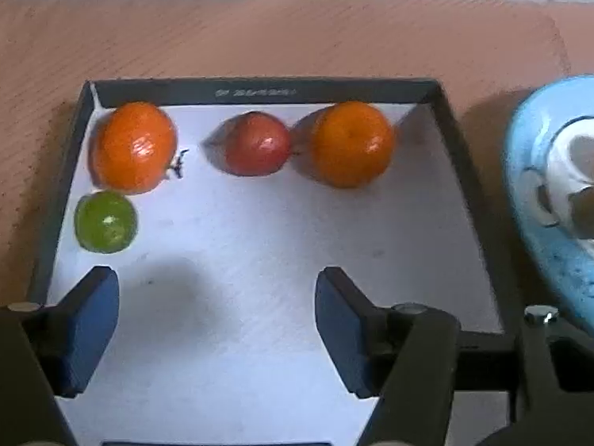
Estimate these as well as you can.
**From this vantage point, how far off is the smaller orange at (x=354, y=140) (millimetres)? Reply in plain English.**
The camera sees the smaller orange at (x=354, y=140) at a depth of 264mm.

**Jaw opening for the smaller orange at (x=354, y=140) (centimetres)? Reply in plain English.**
To grasp the smaller orange at (x=354, y=140), the gripper must open about 3.9cm.

